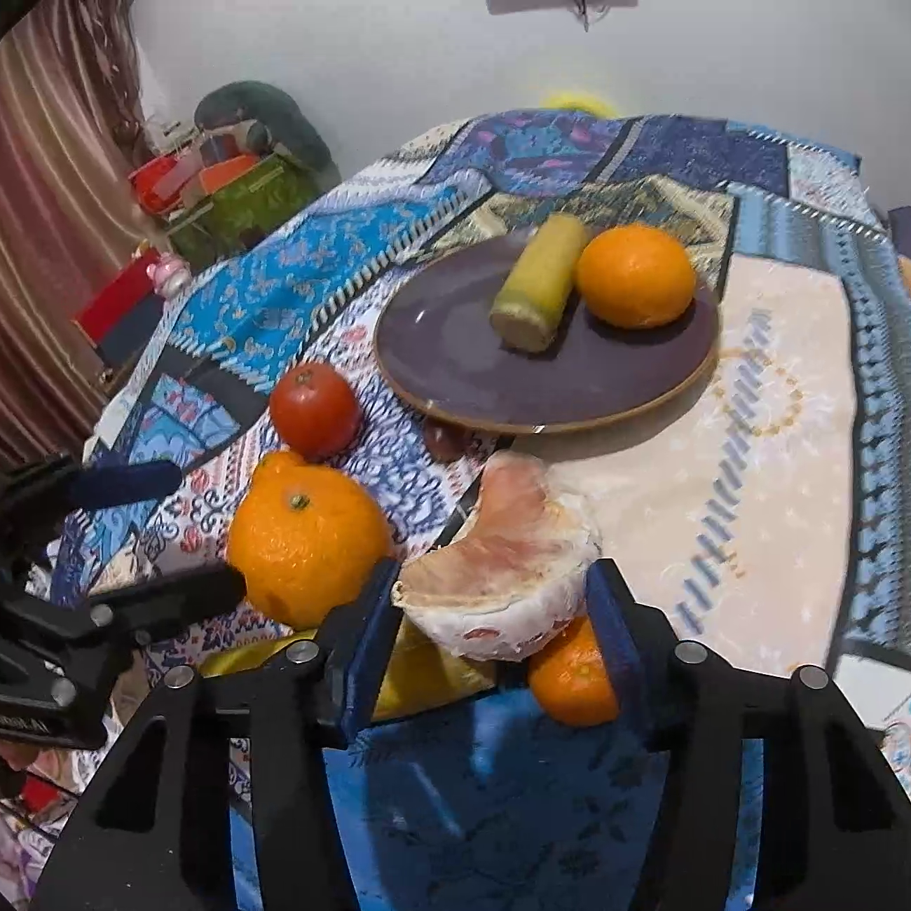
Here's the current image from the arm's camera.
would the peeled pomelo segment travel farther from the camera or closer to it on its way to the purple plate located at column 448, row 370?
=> farther
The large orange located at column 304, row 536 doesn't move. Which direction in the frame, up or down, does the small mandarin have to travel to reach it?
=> up
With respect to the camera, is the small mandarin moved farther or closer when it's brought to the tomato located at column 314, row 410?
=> farther
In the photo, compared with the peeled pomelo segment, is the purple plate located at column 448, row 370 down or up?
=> up
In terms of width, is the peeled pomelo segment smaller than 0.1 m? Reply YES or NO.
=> YES
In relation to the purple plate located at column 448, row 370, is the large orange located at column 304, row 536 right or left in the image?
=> left
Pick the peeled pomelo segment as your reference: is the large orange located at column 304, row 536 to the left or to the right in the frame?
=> left
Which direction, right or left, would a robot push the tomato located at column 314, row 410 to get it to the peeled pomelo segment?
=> right
